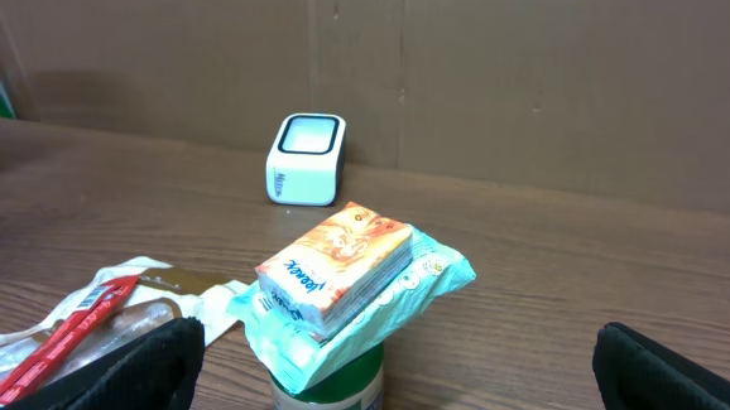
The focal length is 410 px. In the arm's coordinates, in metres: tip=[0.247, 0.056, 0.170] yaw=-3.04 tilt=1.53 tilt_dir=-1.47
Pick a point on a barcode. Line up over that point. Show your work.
Barcode: pixel (102, 288)
Where the gripper would land: below the picture
Offset right in the picture ~ -0.235 m
Offset up in the picture ~ 0.186 m
Picture right, in the arm's axes = (cos(yaw), sin(yaw)) = (cos(-3.04), sin(-3.04)) = (-0.995, -0.101)
Picture up, in the arm's axes = (-sin(yaw), cos(yaw)) = (0.101, -0.995)
Move = offset right * picture right + offset up * picture up = -0.235 * (-0.995, -0.101) + 0.186 * (0.101, -0.995) = (0.253, -0.161) m
New position = tip + move = (0.247, 0.056) + (0.253, -0.161) = (0.500, -0.105) m
Distance to move = sqrt(0.253**2 + (-0.161)**2) = 0.300 m
Lined up already (within 0.02 m)? 0.300 >= 0.02, so no
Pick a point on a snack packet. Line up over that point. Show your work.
Snack packet: pixel (323, 276)
Where the gripper would land: below the picture
Offset right in the picture ~ -0.037 m
Offset up in the picture ~ 0.094 m
Picture right, in the arm's axes = (cos(yaw), sin(yaw)) = (cos(-3.04), sin(-3.04)) = (-0.995, -0.101)
Picture up, in the arm's axes = (-sin(yaw), cos(yaw)) = (0.101, -0.995)
Move = offset right * picture right + offset up * picture up = -0.037 * (-0.995, -0.101) + 0.094 * (0.101, -0.995) = (0.046, -0.090) m
New position = tip + move = (0.247, 0.056) + (0.046, -0.090) = (0.293, -0.034) m
Distance to move = sqrt(0.046**2 + (-0.090)**2) = 0.101 m
Lined up already (within 0.02 m)? 0.101 >= 0.02, so no
